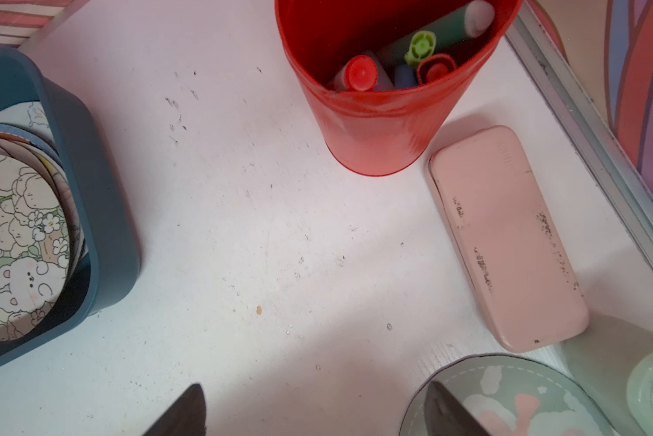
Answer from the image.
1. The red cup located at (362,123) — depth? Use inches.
6.1 in.
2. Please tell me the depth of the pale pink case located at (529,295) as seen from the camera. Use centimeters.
23.1 cm.
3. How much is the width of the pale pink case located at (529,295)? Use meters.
0.074 m.
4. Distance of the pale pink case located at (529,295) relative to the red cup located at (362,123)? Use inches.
7.5 in.
